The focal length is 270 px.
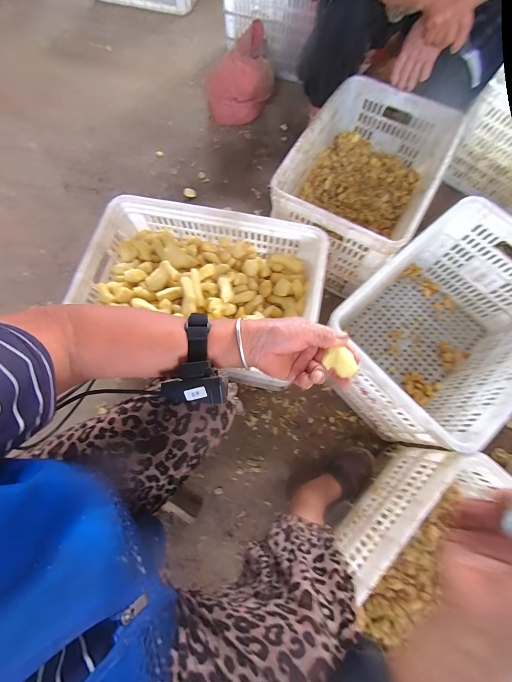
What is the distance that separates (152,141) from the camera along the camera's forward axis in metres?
1.095

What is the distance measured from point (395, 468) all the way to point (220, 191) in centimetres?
106.5

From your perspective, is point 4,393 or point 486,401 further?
point 486,401

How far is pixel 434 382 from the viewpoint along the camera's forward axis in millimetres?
785

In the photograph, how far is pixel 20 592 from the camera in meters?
0.161

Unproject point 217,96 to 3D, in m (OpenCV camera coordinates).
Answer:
(-0.147, -0.932, 1.023)

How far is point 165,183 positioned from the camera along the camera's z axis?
99.8cm

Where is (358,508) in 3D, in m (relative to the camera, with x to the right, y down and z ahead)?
(0.235, 0.384, 0.617)

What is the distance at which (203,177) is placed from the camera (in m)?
1.031

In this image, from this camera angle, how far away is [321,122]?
2.505ft

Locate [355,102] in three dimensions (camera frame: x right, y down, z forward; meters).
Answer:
(0.314, -0.751, 0.848)

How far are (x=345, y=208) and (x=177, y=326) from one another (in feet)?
2.700

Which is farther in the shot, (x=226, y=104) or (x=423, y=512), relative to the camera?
(x=226, y=104)

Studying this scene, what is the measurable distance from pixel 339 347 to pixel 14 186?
1.355 m

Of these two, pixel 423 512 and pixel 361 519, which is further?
pixel 361 519

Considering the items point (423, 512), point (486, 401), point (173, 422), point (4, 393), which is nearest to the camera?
point (4, 393)

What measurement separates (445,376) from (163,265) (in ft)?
2.748

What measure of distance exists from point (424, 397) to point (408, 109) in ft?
2.778

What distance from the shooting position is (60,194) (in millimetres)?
1019

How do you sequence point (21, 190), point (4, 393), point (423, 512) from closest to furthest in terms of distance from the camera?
point (4, 393) < point (423, 512) < point (21, 190)

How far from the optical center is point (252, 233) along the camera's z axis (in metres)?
0.673

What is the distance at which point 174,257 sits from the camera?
66.8cm

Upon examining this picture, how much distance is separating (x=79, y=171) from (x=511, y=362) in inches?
59.36
